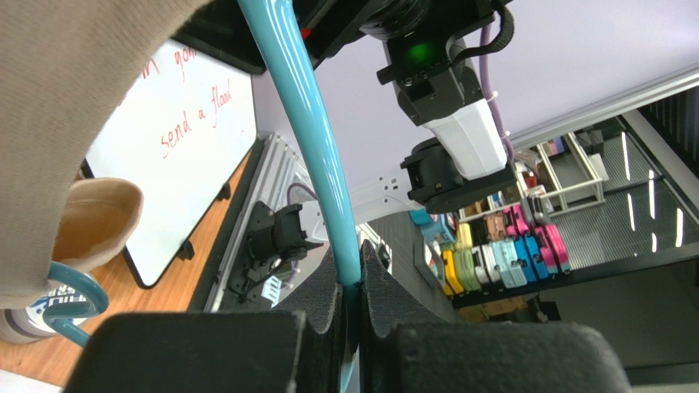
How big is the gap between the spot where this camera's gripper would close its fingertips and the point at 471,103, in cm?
18.5

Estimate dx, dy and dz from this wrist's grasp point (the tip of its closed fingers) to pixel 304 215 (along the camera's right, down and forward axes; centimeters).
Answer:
(-7.9, 0.7, 42.3)

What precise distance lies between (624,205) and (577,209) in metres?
0.444

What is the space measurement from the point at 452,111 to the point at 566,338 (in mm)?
234

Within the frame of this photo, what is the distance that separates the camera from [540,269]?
3.601 meters

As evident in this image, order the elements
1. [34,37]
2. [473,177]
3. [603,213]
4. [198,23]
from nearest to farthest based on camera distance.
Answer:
[34,37], [198,23], [473,177], [603,213]

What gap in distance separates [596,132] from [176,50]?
513.1cm

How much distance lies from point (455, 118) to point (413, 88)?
0.094 metres

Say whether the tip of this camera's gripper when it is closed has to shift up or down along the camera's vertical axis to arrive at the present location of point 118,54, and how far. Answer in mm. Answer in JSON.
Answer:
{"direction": "up", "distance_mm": 52}

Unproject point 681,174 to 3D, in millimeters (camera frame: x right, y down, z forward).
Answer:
(3411, -266, 3650)

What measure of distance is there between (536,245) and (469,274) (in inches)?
29.47

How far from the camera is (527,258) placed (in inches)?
142.87

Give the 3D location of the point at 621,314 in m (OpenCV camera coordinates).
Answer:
(2.533, 1.091, 3.326)

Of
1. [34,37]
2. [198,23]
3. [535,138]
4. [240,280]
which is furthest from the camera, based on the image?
[535,138]

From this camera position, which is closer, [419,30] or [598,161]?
[419,30]

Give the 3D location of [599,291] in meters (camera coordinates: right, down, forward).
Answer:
(2.461, 0.924, 3.523)

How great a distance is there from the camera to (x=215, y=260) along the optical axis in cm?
59.1

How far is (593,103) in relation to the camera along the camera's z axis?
2.453ft

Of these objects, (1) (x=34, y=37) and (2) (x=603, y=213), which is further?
(2) (x=603, y=213)

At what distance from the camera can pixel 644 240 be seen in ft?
11.551

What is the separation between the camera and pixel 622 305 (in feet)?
11.027

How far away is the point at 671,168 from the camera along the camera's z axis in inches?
146.71

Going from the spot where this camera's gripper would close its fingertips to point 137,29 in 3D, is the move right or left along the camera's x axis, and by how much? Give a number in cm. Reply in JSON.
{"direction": "left", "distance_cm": 4.9}

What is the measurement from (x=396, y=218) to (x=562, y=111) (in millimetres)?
2889

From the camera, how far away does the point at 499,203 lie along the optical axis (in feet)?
14.620

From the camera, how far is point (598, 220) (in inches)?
152.14

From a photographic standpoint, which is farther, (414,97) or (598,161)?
(598,161)
